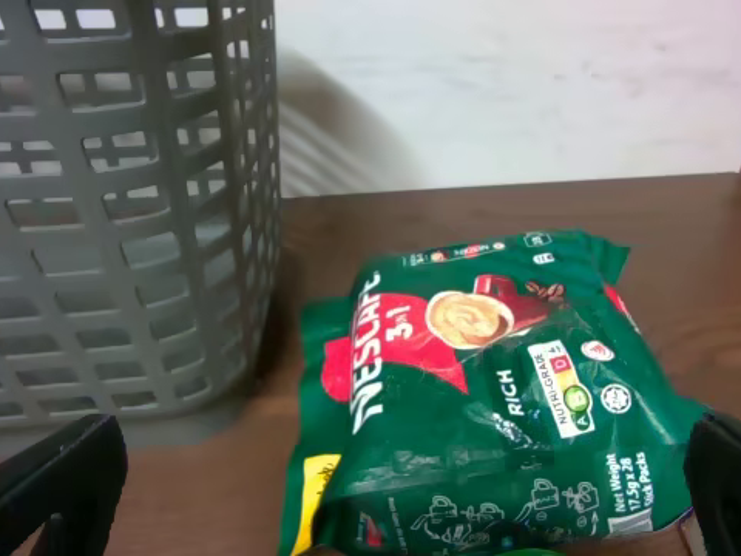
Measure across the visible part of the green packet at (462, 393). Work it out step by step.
Real size ≈ 20.7 cm
Edges: (300, 400), (670, 386)
Size in the image = sqrt((670 - 300)^2 + (400 - 386)^2) = 370 px
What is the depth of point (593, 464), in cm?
20.9
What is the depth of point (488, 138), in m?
0.60
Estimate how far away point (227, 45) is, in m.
0.19
